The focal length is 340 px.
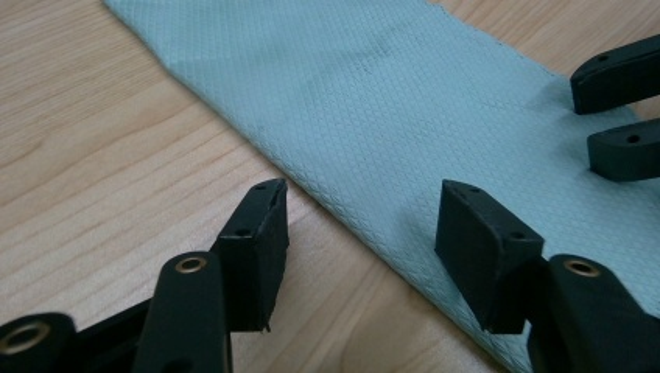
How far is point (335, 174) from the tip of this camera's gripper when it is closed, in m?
0.01

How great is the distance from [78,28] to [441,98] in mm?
165

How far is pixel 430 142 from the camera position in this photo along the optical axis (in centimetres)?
12.9

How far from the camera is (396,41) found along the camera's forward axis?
15.8 centimetres

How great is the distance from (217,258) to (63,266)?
6.9 cm

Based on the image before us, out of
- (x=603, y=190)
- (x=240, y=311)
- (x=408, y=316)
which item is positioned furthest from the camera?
(x=603, y=190)

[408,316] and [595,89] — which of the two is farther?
[595,89]

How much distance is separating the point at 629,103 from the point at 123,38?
21.5 centimetres

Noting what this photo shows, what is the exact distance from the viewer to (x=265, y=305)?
0.241ft

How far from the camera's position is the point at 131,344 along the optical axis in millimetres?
62

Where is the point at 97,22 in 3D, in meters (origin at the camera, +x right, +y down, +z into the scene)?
(-0.108, -0.076, 0.155)

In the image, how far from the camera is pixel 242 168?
121 millimetres

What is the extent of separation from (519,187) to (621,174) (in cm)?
3.3

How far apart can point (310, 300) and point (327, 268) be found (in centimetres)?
1.1

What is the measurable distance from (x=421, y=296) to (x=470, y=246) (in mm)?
34

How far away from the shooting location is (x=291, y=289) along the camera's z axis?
102mm

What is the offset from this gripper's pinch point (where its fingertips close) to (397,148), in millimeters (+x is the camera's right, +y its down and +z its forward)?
(16, -22, 12)

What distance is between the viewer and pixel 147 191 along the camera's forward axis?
11.5 cm

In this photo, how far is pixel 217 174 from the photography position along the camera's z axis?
0.392 feet

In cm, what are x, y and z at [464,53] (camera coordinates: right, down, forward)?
(6.2, -6.2, 15.6)

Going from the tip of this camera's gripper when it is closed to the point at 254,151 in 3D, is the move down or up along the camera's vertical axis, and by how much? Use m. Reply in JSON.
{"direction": "up", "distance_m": 0.021}

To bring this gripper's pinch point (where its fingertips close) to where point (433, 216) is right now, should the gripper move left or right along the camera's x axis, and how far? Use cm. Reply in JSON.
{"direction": "right", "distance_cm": 2.3}

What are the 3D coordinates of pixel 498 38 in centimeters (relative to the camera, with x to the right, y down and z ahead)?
(8.3, -7.3, 16.5)

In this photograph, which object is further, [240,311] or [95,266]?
[95,266]

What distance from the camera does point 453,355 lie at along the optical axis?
0.312ft

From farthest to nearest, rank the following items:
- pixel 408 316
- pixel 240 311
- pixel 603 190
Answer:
pixel 603 190, pixel 408 316, pixel 240 311

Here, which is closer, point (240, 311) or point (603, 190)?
point (240, 311)
